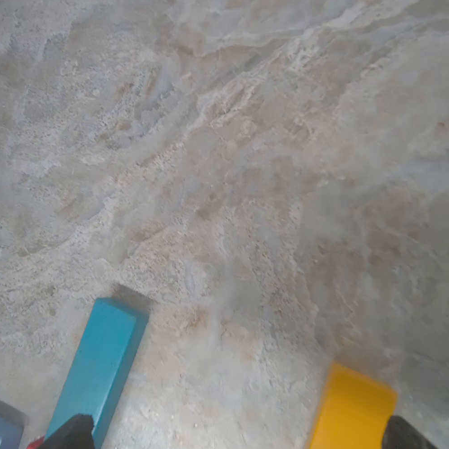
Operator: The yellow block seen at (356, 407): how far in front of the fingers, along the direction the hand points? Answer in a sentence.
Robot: In the pointing direction, the distance still to close between the jaws and the yellow block seen at (356, 407) is 35 mm.
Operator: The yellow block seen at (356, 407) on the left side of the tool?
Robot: No
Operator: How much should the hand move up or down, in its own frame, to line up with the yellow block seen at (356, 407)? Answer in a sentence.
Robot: For the arm to point straight at the yellow block seen at (356, 407), its up/down shift in gripper coordinates is 35 mm down.
